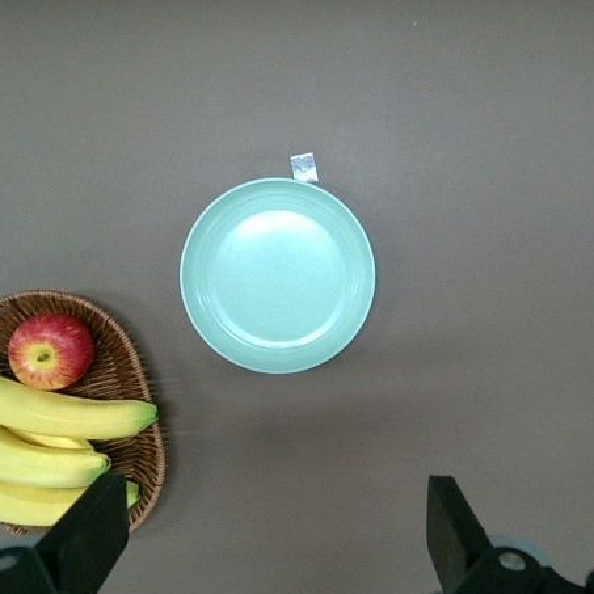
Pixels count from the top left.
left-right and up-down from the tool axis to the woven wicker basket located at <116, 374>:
197 mm left, 55 mm down
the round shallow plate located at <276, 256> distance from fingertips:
378 mm
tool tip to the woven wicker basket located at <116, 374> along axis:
370 mm
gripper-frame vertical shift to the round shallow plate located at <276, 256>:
69 mm up
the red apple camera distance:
479 mm
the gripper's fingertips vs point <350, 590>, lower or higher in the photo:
higher
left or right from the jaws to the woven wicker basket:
left
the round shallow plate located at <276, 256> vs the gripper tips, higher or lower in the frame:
higher
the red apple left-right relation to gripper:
left
